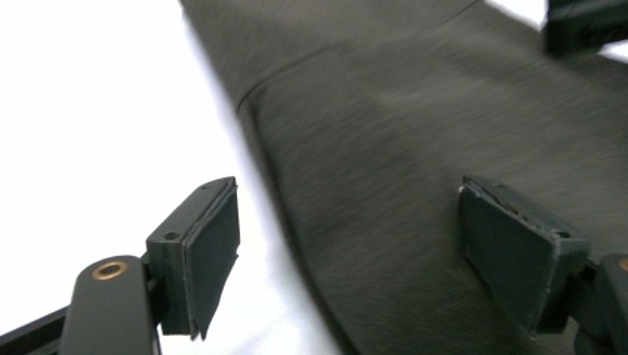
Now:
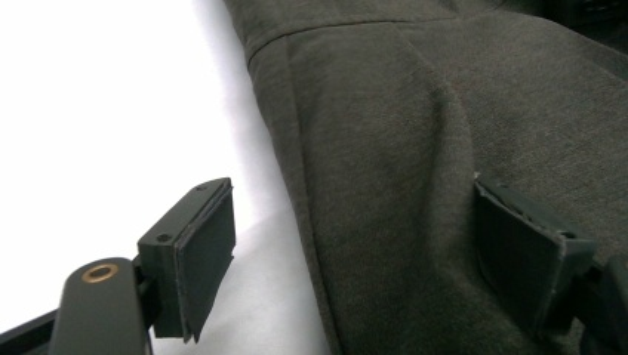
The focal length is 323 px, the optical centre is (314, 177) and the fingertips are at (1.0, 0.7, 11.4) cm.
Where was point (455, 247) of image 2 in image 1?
[443, 246]
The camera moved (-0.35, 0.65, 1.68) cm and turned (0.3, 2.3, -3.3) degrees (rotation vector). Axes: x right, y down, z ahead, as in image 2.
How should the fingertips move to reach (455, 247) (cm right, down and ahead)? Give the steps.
Same point in image 1: (443, 246)
Lens distortion: small
Corrected for the turn = (443, 246) rotated by (-0.3, -2.3, 3.3) degrees = (424, 254)
Parallax in x = 424 − 455 = -31 px
Pixels from centre = 424 − 314 = 110 px
Depth = (focal length × move right − pixels from centre × move ahead) / parallax = (323 × (-0.35) − 110 × 1.68) / (-31) = (-113.05 − 184.8) / (-31) = -297.85 / (-31) = 9.6 cm
Right of the camera = (x − centre x) × depth / focal length = (455 − 314) × 9.6 / 323 = 4.2 cm
Down from the camera = (y − centre y) × depth / focal length = (247 − 177) × 9.6 / 323 = 2.1 cm
Offset = (right, down, depth) − fingertips = (4.2, 2.1, 9.6) − (1.0, 0.7, 11.4) = (3.2, 1.4, -1.8) cm
If I closed now, would that point be between the fingertips? maybe
